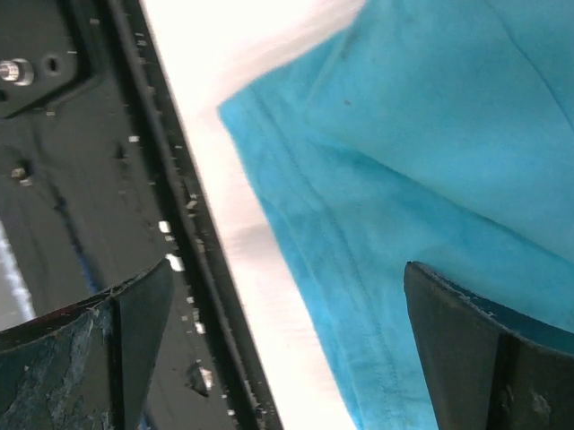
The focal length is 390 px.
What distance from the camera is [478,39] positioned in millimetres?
125

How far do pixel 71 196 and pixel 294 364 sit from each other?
14.5 centimetres

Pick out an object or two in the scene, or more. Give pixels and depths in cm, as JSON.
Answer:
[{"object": "black base rail", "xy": [80, 134], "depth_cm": 19.8}]

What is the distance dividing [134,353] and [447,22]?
143 millimetres

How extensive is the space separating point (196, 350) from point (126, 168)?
99mm

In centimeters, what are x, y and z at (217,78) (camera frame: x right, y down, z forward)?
(-3.0, -5.8, 16.6)

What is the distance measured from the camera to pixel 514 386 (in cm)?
7.4

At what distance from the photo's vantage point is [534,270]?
13.2cm

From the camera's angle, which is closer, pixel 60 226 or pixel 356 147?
pixel 356 147

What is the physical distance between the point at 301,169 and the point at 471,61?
0.235 feet

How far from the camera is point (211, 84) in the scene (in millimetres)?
168

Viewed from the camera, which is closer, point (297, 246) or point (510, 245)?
point (510, 245)

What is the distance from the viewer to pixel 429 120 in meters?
0.135

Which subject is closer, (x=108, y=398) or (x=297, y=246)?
(x=108, y=398)

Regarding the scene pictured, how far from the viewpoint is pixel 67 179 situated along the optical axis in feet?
0.679

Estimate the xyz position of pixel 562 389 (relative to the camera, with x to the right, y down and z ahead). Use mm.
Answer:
(45, 28, 61)

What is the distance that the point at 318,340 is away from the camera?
0.173 meters

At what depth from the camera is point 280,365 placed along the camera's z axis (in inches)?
7.27
